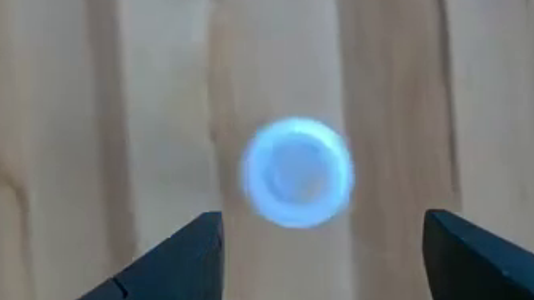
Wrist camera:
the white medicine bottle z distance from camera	0.209 m
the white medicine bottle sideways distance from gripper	left 0.005 m
